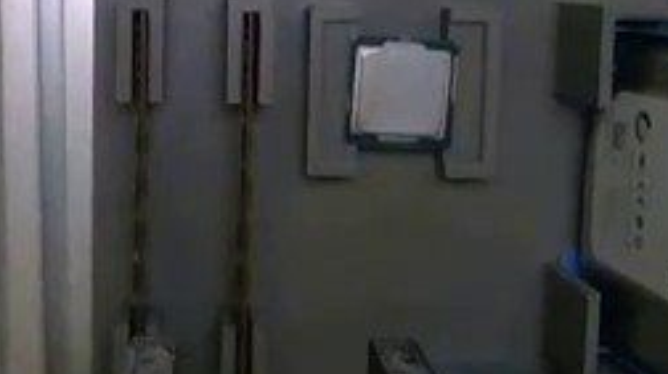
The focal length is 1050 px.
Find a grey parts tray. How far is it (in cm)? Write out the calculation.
Position in the image: (422, 240)
Opposite edges: (96, 219), (576, 226)
Size in pixels = √((576 - 96)² + (226 - 219)²) = 480 px
Actual size ≈ 16.9 cm
Depth = focal length · actual size / size in pixels = 1050 · 16.9 / 480 = 37.0 cm
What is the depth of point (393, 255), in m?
0.369
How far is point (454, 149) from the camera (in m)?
0.359
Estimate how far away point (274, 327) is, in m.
0.371
